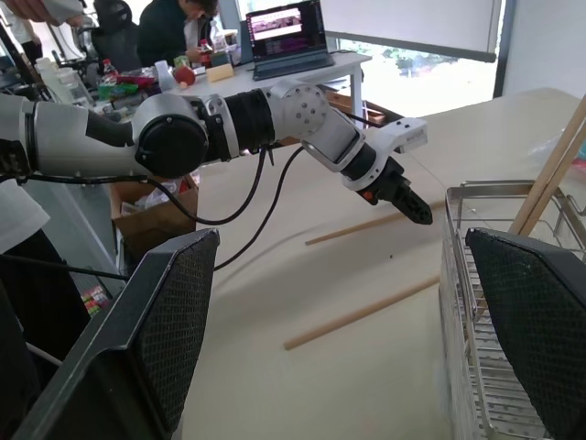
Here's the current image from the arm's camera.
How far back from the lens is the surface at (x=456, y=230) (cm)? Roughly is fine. 27
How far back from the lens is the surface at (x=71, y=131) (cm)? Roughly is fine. 31
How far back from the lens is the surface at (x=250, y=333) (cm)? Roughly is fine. 39
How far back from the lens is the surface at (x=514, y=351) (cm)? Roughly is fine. 8
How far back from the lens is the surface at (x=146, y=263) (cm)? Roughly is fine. 7
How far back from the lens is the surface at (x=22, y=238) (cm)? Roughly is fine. 62
